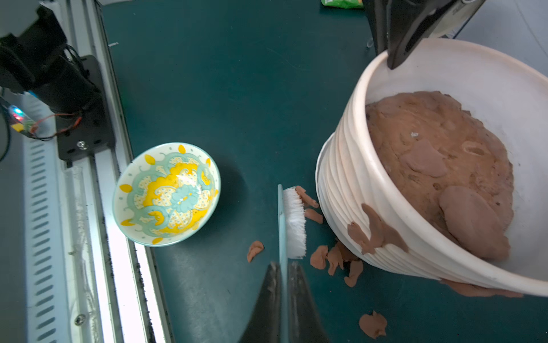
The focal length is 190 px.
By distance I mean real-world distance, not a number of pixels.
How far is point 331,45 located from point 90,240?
55.6 cm

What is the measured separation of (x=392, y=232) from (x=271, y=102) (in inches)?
11.87

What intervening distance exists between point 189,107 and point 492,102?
0.425 m

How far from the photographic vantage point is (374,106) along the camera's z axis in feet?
0.717

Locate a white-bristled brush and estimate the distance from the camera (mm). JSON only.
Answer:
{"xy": [293, 219], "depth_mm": 108}

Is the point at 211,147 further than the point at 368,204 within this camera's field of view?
Yes

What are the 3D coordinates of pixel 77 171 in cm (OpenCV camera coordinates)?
(-30.5, 0.4, 29.3)

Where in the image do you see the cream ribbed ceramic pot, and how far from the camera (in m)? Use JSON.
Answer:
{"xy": [350, 184], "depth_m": 0.154}

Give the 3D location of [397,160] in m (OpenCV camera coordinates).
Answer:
(0.124, -0.008, 0.198)

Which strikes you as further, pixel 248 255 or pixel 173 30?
pixel 173 30

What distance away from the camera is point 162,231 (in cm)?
23.9

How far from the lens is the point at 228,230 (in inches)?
10.85

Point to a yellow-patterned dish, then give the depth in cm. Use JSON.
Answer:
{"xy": [165, 193], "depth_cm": 27.2}

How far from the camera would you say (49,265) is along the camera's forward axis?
244 millimetres

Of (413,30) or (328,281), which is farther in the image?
(328,281)

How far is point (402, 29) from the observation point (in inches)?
5.65

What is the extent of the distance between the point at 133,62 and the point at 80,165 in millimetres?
219

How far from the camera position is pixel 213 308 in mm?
238

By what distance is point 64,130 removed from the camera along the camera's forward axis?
0.996 ft

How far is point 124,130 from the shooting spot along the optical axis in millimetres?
331
